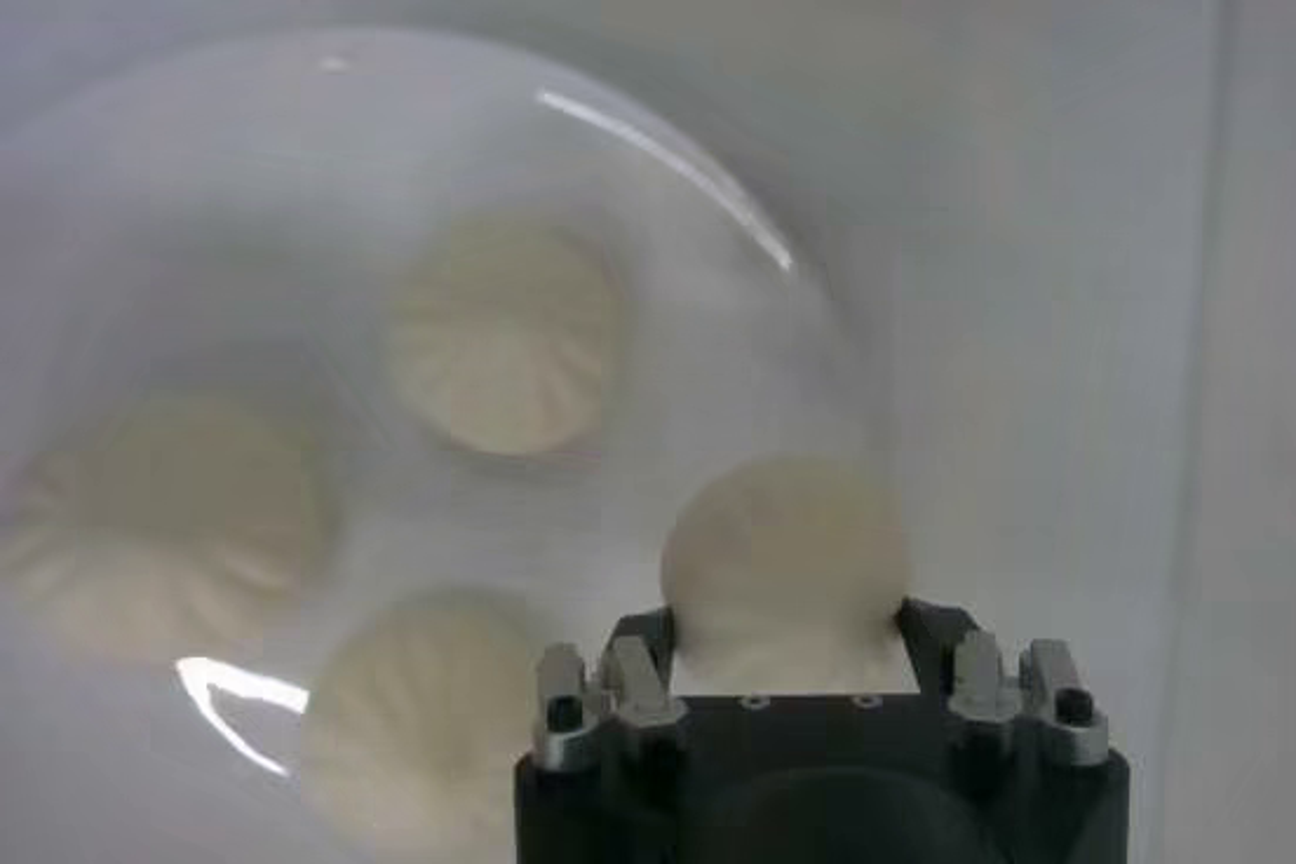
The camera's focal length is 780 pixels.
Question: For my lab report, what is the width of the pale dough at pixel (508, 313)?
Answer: Something like 78 mm.

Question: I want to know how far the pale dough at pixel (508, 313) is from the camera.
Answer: I'd estimate 277 mm.

